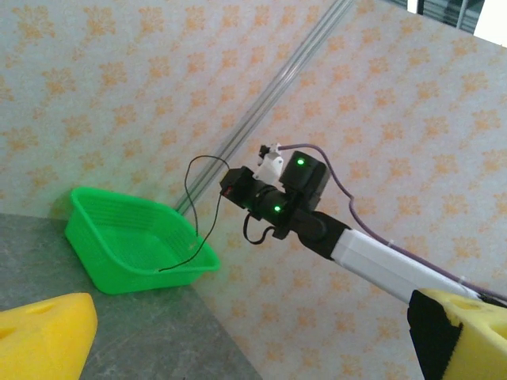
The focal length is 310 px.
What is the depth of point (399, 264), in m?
0.408
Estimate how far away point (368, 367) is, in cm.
69.5
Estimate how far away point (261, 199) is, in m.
0.526
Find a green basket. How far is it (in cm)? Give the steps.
Location: (125, 237)
Edges: (65, 235), (218, 262)
Apparent span = sqrt((218 - 65)**2 + (262 - 235)**2) = 155 px
Real span ~ 37.7 cm
Depth = focal length * real span / apparent span = 310 * 37.7 / 155 = 75.4 cm
